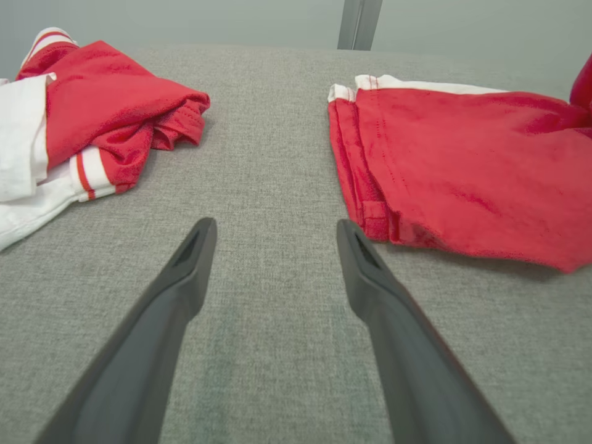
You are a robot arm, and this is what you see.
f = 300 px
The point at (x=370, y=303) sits 8.2 cm from the camera.
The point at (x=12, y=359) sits 11.2 cm from the camera.
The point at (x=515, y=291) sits 15.2 cm from the camera.
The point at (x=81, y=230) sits 14.9 cm from the camera.
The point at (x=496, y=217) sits 15.5 cm from the camera.
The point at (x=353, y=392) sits 12.1 cm from the camera.
